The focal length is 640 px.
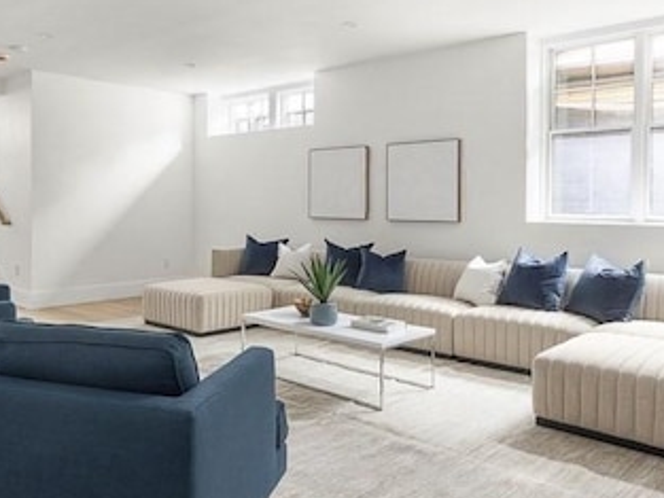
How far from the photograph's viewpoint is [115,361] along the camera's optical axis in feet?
5.55

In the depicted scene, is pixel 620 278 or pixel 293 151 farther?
pixel 293 151

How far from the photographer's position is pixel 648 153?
206 inches

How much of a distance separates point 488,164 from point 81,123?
4506mm

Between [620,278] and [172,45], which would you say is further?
[172,45]

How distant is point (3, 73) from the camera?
670 centimetres

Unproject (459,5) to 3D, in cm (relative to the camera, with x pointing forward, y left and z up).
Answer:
(472, -90, 178)

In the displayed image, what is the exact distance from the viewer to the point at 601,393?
3.41 meters

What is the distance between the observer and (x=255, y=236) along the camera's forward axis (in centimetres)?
773

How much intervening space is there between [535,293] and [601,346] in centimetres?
128

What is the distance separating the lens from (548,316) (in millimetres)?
4686

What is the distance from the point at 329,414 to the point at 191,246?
5226 millimetres

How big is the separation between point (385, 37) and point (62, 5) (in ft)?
8.85

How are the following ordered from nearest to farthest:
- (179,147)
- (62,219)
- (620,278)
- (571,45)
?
1. (620,278)
2. (571,45)
3. (62,219)
4. (179,147)

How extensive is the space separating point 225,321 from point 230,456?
388cm

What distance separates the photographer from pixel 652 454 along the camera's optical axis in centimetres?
335

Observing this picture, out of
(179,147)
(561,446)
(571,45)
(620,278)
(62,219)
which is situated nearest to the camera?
(561,446)

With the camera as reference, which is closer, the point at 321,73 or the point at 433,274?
the point at 433,274

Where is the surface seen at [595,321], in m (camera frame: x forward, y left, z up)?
(4.62, -1.74, -0.47)

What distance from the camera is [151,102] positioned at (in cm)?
781

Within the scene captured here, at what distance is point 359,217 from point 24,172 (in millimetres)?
3739

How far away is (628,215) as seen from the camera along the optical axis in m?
5.35

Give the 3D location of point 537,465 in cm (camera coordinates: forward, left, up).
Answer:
(315, -92, -99)
